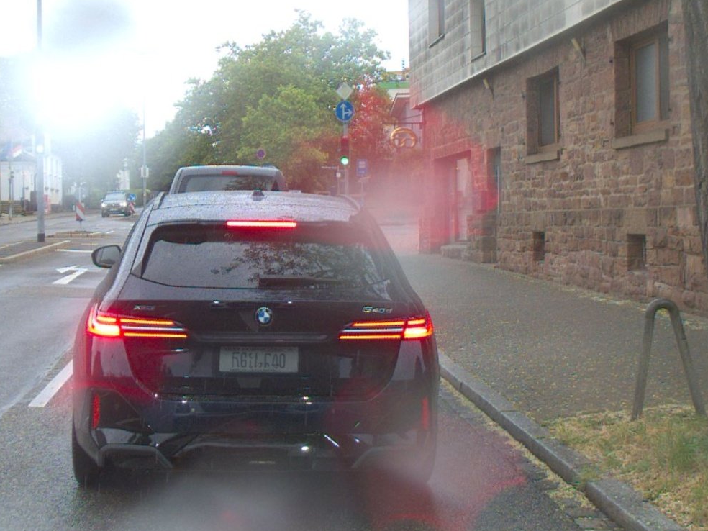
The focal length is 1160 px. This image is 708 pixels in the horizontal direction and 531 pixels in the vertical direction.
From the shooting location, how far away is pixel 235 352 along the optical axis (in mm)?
5243

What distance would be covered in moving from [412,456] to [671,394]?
3.46m

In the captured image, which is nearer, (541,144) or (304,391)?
(304,391)

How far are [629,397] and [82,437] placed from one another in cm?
424

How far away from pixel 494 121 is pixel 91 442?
17.0 m

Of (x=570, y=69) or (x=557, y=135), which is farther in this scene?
(x=557, y=135)

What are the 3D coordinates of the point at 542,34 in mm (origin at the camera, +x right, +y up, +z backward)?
(2828, 3320, -17599)

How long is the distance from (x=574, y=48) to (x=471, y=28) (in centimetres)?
495

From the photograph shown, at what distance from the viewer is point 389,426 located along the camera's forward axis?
5363mm

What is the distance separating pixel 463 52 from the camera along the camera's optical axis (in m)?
22.4

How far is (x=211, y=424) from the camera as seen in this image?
17.1 feet

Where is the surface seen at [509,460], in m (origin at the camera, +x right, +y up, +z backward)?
(0.70, -0.83, -5.36)

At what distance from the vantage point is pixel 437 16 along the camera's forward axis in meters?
25.2

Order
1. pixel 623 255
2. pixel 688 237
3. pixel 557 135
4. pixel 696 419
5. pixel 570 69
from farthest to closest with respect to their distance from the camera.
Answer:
pixel 557 135, pixel 570 69, pixel 623 255, pixel 688 237, pixel 696 419

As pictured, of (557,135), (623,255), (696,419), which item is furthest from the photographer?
(557,135)

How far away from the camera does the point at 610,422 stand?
24.4 ft

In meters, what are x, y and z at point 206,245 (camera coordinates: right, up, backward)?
(-0.68, 0.08, -5.27)

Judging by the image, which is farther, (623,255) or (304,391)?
(623,255)

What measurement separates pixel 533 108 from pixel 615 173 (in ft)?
12.9

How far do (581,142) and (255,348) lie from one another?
12.3m

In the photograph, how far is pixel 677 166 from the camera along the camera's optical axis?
13.8 metres

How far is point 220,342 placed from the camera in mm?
5065

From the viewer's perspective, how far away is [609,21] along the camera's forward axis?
51.5 ft
